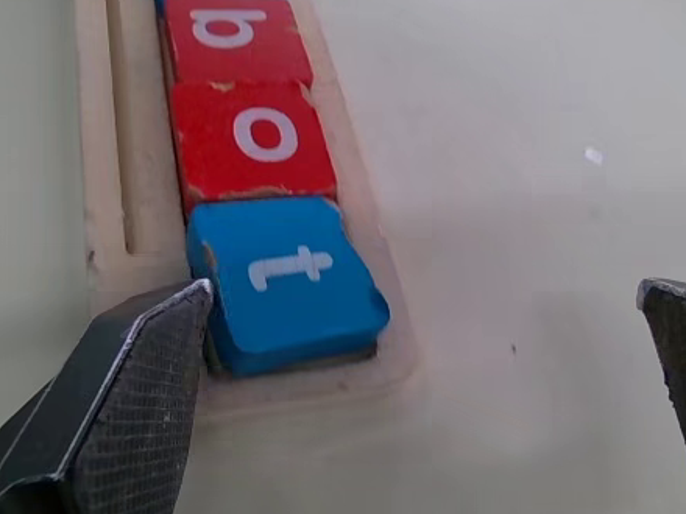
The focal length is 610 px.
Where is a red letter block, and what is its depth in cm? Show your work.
Pixel: (250, 142)
Endpoints: (177, 149), (321, 133)
Size in pixels = √((321 − 177)² + (149 − 133)²) = 145 px
Physical size ≈ 3.0 cm
Depth = focal length × physical size ÷ size in pixels = 610 × 3.0 ÷ 145 = 12.6 cm
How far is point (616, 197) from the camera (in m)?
0.15
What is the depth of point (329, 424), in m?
0.11
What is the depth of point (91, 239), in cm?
11.2
